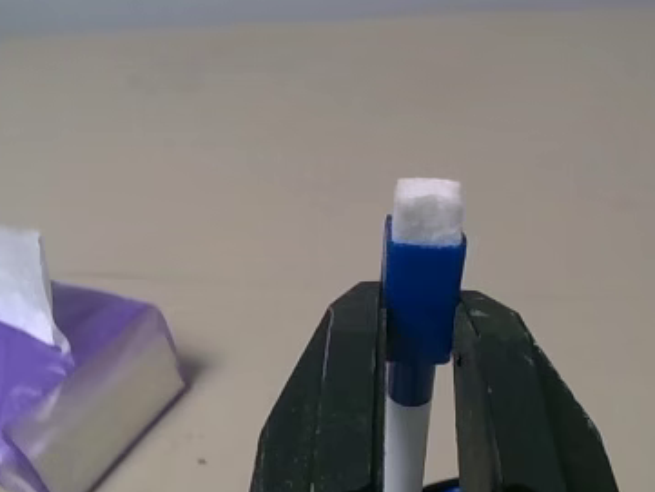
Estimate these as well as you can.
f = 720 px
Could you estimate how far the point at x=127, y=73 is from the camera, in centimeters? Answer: Maybe 93.8 centimeters.
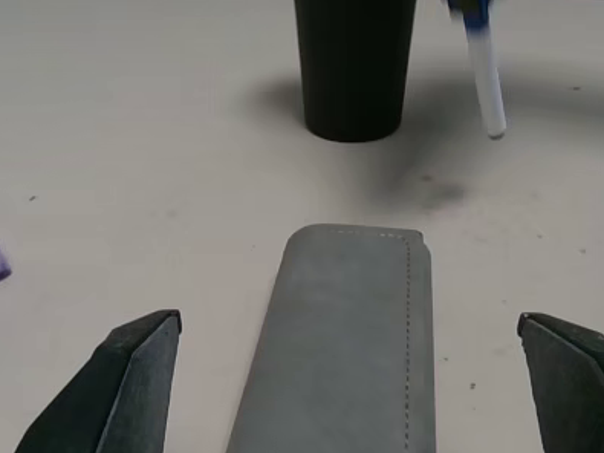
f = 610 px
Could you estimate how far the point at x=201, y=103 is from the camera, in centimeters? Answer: Maybe 43.1 centimeters.
